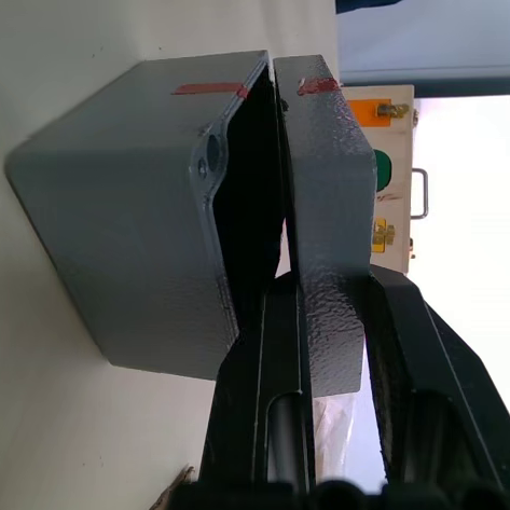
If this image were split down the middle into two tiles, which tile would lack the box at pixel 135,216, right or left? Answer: right
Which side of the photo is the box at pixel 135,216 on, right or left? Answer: left
